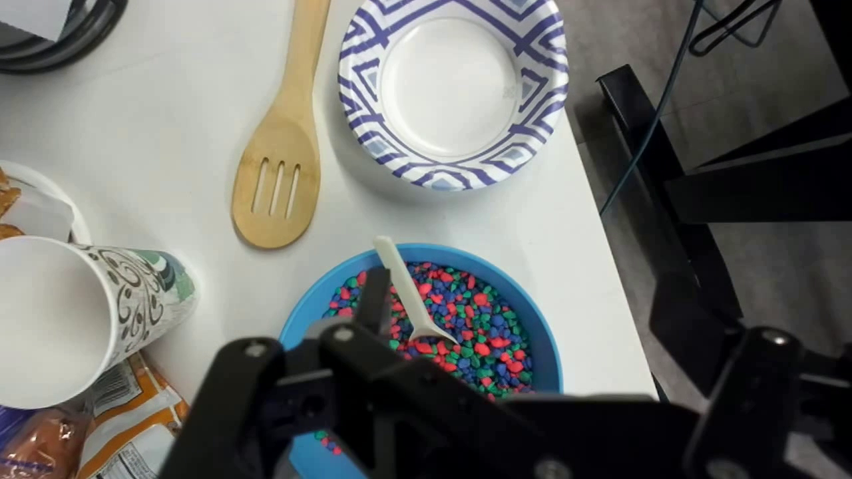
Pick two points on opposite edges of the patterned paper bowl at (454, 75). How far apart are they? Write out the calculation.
Actual span ~ 14.7 cm
Opposite edges: (339, 95), (565, 95)
Span in pixels = 565 - 339 = 226 px
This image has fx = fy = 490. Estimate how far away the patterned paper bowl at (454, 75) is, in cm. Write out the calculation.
Depth = focal length * actual span / span in pixels = 490 * 14.7 / 226 = 31.9 cm
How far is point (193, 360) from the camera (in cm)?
36.1
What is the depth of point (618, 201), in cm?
120.2
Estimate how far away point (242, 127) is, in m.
0.356
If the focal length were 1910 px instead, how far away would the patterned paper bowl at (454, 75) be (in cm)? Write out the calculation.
Depth = focal length * actual span / span in pixels = 1910 * 14.7 / 226 = 124.2 cm
